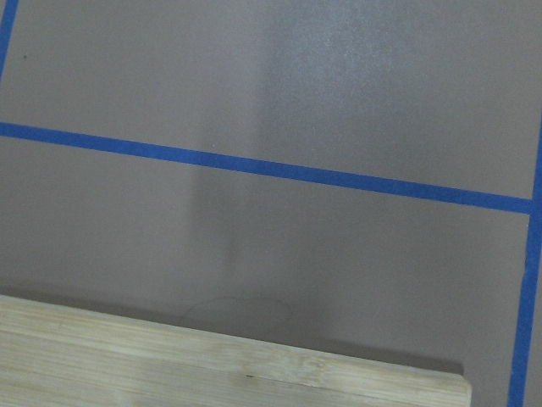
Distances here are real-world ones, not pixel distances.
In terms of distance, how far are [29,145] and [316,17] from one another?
23.1 cm

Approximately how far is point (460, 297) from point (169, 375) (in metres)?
0.198

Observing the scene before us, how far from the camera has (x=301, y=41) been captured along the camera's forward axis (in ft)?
0.929

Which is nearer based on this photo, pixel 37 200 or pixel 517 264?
pixel 517 264

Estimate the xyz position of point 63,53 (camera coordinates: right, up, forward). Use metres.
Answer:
(-0.157, 0.112, 0.294)

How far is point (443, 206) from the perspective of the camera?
0.267m

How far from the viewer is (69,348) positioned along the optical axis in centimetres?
25.8

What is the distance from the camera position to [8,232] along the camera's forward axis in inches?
11.22

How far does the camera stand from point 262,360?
0.818 feet

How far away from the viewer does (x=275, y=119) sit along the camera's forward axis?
28.0cm

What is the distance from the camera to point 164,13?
0.292 meters

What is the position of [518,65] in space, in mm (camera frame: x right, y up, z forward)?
(172, 95, 272)

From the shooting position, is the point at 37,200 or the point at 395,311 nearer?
the point at 395,311

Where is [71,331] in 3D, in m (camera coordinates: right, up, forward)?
(-0.133, -0.085, 0.259)

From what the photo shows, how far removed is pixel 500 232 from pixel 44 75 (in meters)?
0.346

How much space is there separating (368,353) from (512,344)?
0.094m

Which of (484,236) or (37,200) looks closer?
(484,236)

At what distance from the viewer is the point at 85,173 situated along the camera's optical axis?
0.285 m

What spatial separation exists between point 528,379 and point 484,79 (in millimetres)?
203

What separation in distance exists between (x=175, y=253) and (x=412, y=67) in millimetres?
212

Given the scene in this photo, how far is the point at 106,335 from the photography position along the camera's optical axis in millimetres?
258
